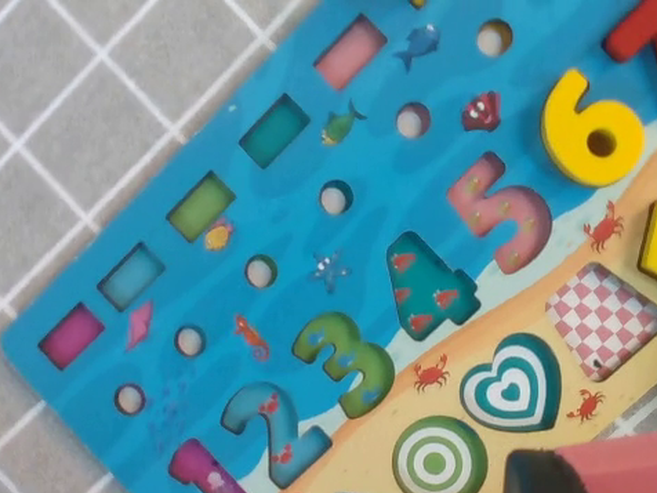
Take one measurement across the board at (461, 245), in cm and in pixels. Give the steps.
Real size ~ 17.7 cm
Endpoints: (284, 42), (614, 420)
Apparent size = sqrt((614 - 284)**2 + (420 - 42)**2) = 502 px
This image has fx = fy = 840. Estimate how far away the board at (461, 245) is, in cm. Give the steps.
Distance from the camera = focal length * real size / apparent size = 840 * 17.7 / 502 = 29.6 cm
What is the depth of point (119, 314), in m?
0.314
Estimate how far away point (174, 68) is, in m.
0.310
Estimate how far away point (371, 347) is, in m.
0.304
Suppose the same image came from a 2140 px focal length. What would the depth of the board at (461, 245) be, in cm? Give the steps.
Distance from the camera = focal length * real size / apparent size = 2140 * 17.7 / 502 = 75.5 cm
